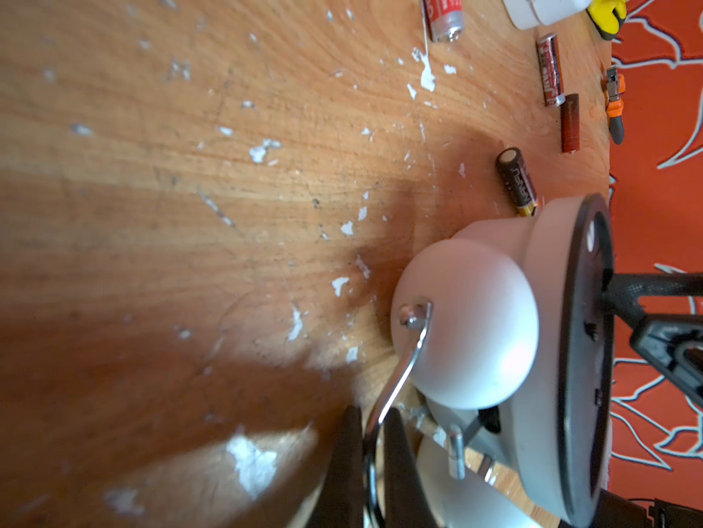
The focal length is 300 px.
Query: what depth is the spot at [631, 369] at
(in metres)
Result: It's about 0.516 metres away.
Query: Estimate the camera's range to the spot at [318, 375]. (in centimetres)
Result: Around 9.1 centimetres.
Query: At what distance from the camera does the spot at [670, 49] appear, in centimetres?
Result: 44.0 centimetres or so.
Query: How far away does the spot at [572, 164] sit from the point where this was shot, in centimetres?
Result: Maybe 29.6 centimetres.
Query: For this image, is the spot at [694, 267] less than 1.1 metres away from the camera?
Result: Yes.
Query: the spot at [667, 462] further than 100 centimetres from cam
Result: No.
